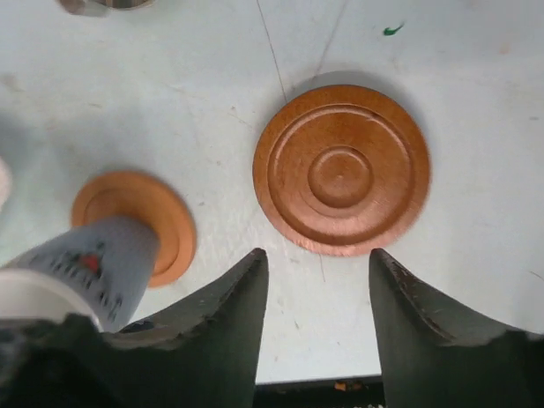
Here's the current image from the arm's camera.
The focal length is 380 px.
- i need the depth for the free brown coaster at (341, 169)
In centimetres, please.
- 23.6 centimetres
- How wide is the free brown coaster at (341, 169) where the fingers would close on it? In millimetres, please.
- 109 millimetres
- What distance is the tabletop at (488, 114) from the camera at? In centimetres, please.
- 22.3 centimetres
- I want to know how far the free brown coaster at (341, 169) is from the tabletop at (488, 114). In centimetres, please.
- 9.3 centimetres
